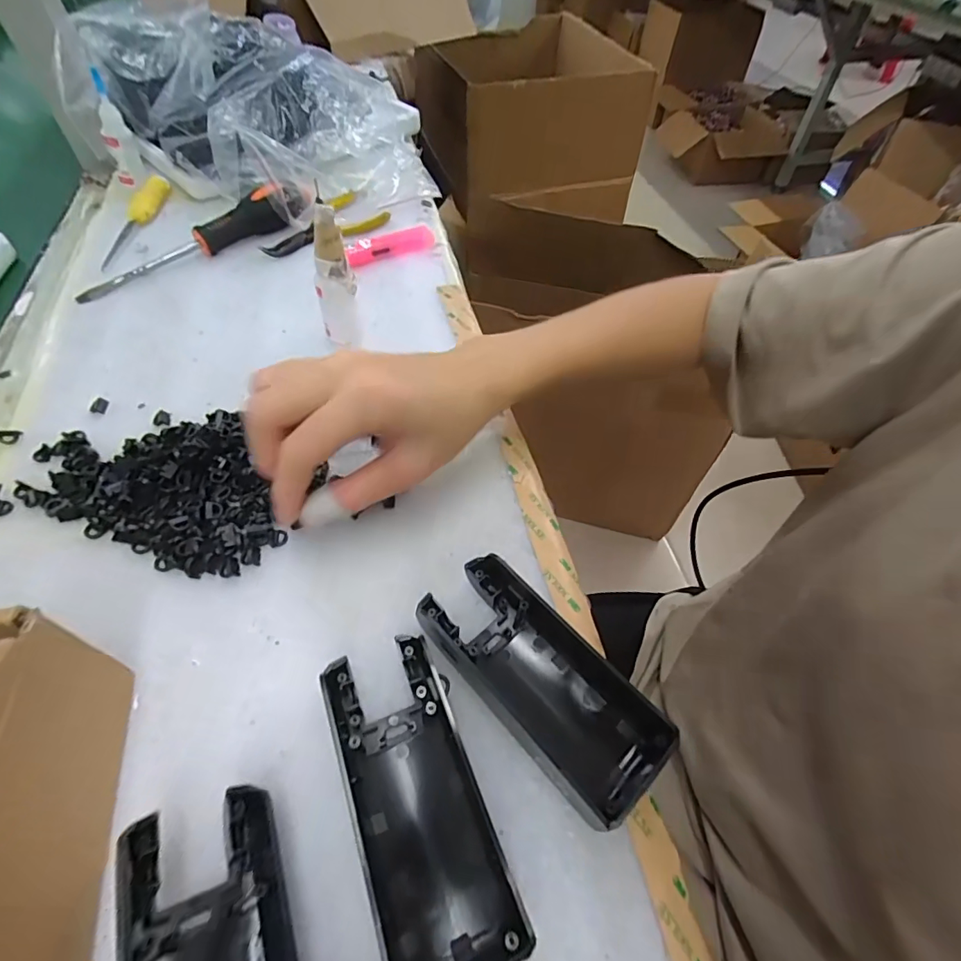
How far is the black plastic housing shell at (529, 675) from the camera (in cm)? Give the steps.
Edges: (424, 596), (635, 807)
Real span parallel to the image plane ≈ 12.7 cm
Span in the image = √((635 − 424)² + (807 − 596)²) = 298 px
Focal length ≈ 490 px
Depth = focal length × real span ÷ span in the image = 490 × 12.7 ÷ 298 = 20.9 cm
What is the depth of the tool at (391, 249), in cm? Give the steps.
Edges: (346, 257), (435, 234)
Real span parallel to the image plane ≈ 7.8 cm
Span in the image = √((435 − 346)² + (257 − 234)²) = 92 px
Depth = focal length × real span ÷ span in the image = 490 × 7.8 ÷ 92 = 41.5 cm
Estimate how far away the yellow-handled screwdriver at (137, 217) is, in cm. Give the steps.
Edges: (169, 182), (100, 268)
Real span parallel to the image plane ≈ 9.6 cm
Span in the image = √((169 − 100)² + (268 − 182)²) = 110 px
Depth = focal length × real span ÷ span in the image = 490 × 9.6 ÷ 110 = 42.8 cm
